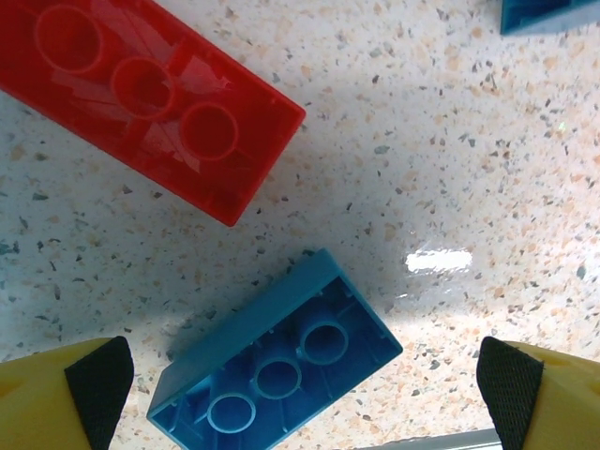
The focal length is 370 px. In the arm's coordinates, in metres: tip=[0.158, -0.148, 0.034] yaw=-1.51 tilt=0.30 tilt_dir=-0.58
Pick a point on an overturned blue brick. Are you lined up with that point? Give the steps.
Overturned blue brick: at (282, 370)
Where the gripper would land: (298, 335)
Error right in the picture ~ -0.005 m
Error up in the picture ~ -0.012 m
Picture right, in the arm's axes = (cos(yaw), sin(yaw)) = (cos(-1.51), sin(-1.51)) = (0.061, -0.998)
Picture up, in the arm's axes = (-sin(yaw), cos(yaw)) = (0.998, 0.061)
Move = error right * picture right + error up * picture up = -0.005 * (0.061, -0.998) + (-0.012) * (0.998, 0.061) = (-0.012, 0.004) m
Goal = tip + move = (0.158, -0.148) + (-0.012, 0.004) = (0.146, -0.144) m
Length of the move = sqrt((-0.012)**2 + 0.004**2) = 0.013 m
Lined up (within 0.02 m)? 0.013 < 0.02, so yes
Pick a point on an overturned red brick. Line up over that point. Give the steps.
Overturned red brick: at (142, 89)
Where the gripper would land: (298, 335)
Error right in the picture ~ -0.034 m
Error up in the picture ~ 0.065 m
Picture right, in the arm's axes = (cos(yaw), sin(yaw)) = (cos(-1.51), sin(-1.51)) = (0.061, -0.998)
Picture up, in the arm's axes = (-sin(yaw), cos(yaw)) = (0.998, 0.061)
Move = error right * picture right + error up * picture up = -0.034 * (0.061, -0.998) + 0.065 * (0.998, 0.061) = (0.063, 0.038) m
Goal = tip + move = (0.158, -0.148) + (0.063, 0.038) = (0.221, -0.110) m
Length of the move = sqrt(0.063**2 + 0.038**2) = 0.074 m
Lined up already (within 0.02 m)? 0.074 >= 0.02, so no
